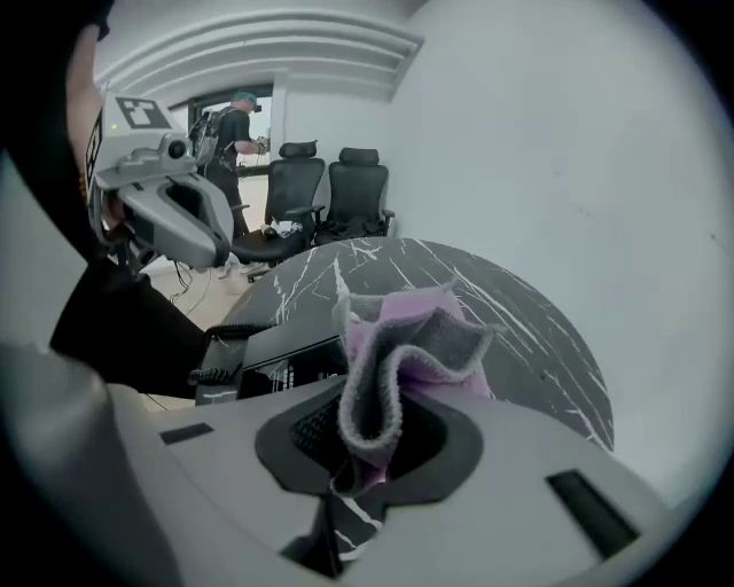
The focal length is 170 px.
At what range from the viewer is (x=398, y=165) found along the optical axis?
122.6cm

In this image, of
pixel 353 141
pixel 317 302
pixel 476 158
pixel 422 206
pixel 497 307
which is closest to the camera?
pixel 317 302

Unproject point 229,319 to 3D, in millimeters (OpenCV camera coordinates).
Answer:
(-229, 46, 236)

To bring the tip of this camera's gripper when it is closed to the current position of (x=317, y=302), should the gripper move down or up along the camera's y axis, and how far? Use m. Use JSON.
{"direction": "up", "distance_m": 0.034}

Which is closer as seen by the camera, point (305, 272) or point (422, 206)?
point (305, 272)

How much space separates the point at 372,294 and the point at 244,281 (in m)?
1.59

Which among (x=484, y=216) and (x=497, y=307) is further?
(x=484, y=216)

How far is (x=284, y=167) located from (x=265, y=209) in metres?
0.37

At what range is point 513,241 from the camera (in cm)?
50.7

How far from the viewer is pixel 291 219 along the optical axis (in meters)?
1.23

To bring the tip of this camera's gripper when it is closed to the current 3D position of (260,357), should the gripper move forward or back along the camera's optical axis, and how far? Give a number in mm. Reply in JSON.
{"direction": "forward", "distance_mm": 56}

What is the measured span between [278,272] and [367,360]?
347mm

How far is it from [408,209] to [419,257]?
861 millimetres

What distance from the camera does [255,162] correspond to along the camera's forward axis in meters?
1.31

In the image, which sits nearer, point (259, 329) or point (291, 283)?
point (259, 329)

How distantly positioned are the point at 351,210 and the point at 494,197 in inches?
43.73

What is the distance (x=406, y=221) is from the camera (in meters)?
1.22

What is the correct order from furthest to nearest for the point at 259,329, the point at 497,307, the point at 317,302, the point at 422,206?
the point at 422,206 > the point at 497,307 > the point at 317,302 > the point at 259,329

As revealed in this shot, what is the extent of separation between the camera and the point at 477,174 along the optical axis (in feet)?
1.97

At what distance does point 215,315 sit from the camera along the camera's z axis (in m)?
1.07

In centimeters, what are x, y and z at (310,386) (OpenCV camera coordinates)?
(-3.1, 4.9, 8.0)

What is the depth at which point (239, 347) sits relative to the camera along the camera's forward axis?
0.659 ft

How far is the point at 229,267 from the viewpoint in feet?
5.04

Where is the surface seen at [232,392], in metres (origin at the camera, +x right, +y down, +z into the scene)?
(-0.164, 0.121, 0.156)

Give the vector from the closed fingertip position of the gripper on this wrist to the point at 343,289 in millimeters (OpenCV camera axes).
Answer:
(-45, -57, 225)

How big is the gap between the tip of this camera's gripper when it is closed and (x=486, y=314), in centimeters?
31.9

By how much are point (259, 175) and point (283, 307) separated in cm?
188.7
